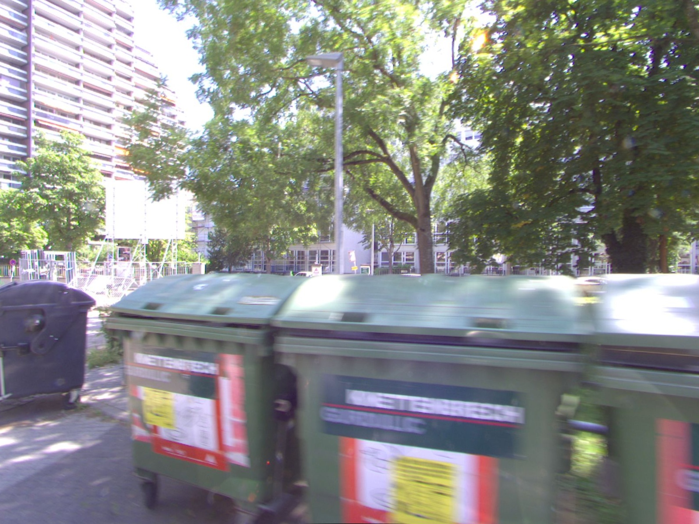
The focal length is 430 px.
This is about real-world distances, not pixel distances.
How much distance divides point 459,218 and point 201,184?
1205 cm

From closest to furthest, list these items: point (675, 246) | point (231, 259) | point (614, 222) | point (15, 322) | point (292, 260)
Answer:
point (15, 322)
point (614, 222)
point (675, 246)
point (231, 259)
point (292, 260)

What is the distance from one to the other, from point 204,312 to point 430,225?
36.3 feet

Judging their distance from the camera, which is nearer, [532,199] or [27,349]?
[27,349]

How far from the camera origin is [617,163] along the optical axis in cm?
1258

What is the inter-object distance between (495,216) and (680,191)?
5361mm

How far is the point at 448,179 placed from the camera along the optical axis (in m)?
19.4

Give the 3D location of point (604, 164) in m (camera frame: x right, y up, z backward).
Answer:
(8.93, 3.28, -14.96)

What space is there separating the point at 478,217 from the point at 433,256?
4.60 metres

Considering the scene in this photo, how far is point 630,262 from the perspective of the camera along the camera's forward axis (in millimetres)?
14463

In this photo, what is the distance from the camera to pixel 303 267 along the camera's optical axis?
56.6 metres

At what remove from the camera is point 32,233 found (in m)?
50.0

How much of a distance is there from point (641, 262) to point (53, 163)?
35.2m

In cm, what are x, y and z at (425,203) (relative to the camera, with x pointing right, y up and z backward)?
(228, 169, -1287)

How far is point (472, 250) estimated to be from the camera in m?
16.8

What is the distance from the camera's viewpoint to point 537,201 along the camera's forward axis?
1563 cm

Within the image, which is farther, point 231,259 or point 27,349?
point 231,259

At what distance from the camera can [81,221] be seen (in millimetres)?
32917

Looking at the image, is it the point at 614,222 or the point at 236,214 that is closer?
the point at 614,222

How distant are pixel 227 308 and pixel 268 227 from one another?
50.4ft

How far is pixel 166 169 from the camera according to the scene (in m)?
9.24

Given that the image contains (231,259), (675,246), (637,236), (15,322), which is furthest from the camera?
(231,259)

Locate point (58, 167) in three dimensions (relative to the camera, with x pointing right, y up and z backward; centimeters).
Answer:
(-2166, 675, -3233)
